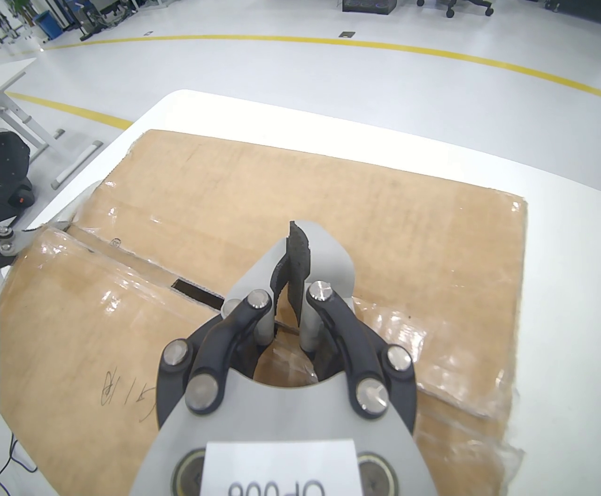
* **further back: point (264, 179) or point (472, 15):** Point (472, 15).
* **foreground pick, point (232, 120) vs point (80, 120):** Point (232, 120).
* **point (352, 107) observed depth:** 1.3m.
* **camera depth of point (59, 118):** 2.1m.
* **depth reading for point (512, 323):** 0.1m.
* **3D distance between point (352, 107) and point (264, 179):** 1.5m.
* **line length point (512, 323) to point (80, 120):** 3.0m.
* **distance point (59, 118) to point (232, 120):** 2.9m.
